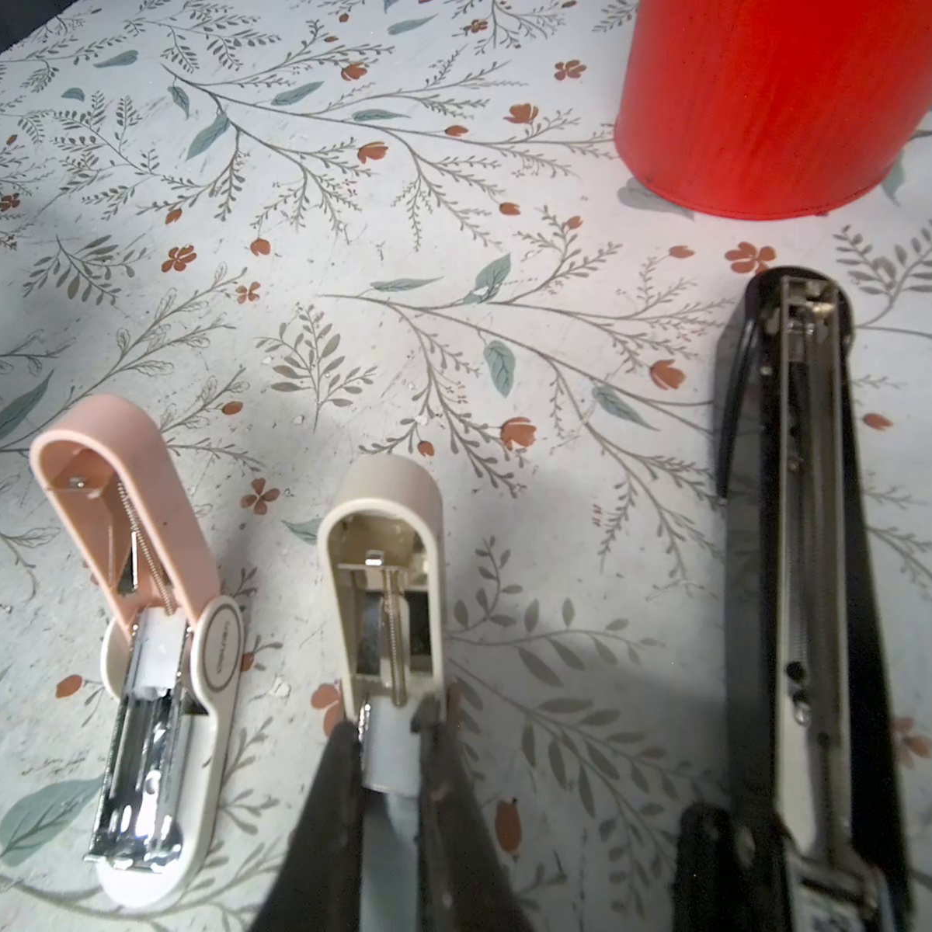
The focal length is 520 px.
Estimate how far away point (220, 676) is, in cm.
13.8
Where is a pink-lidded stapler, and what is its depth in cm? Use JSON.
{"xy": [165, 697], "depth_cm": 13.3}
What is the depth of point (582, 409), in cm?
17.3
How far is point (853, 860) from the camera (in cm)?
9.3
